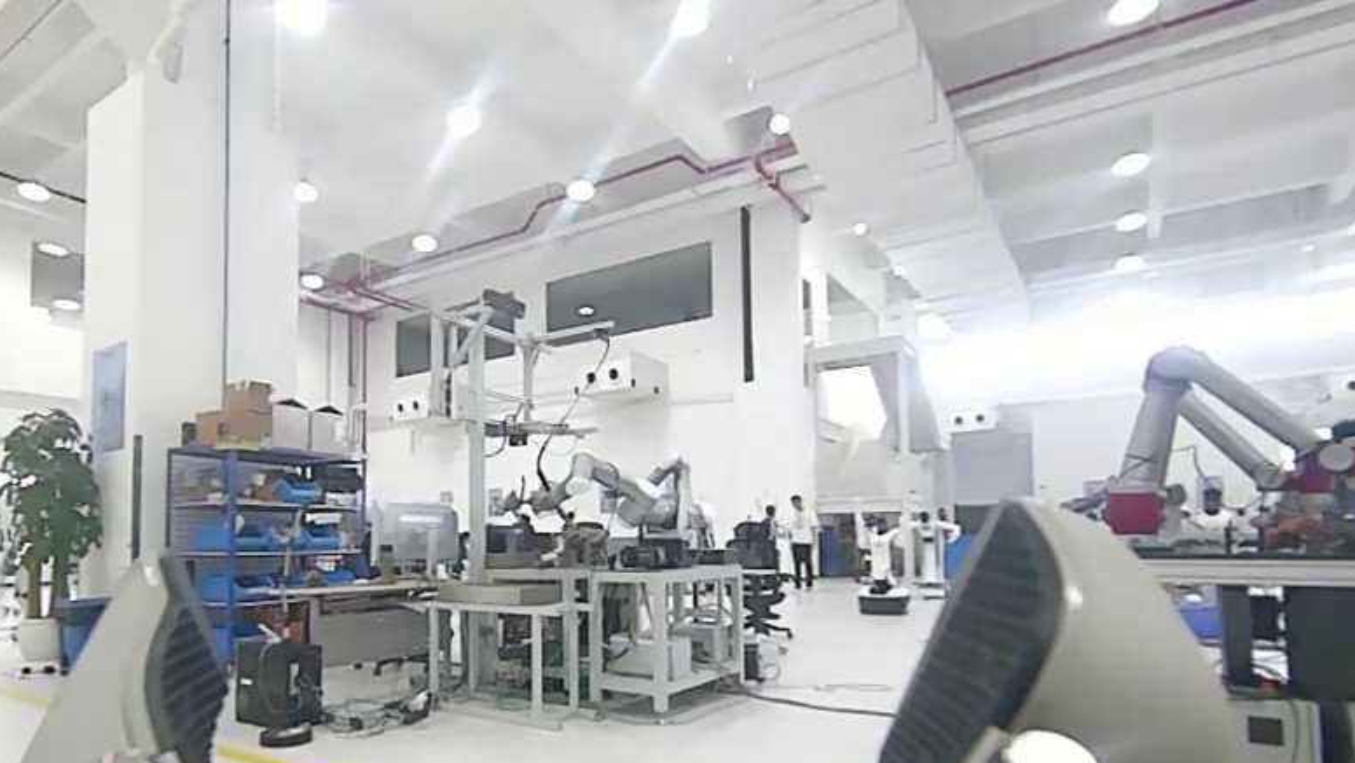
Input: What size is the plant @ (49, 491) along its longest edge? (in m)
Output: 1.16 metres.
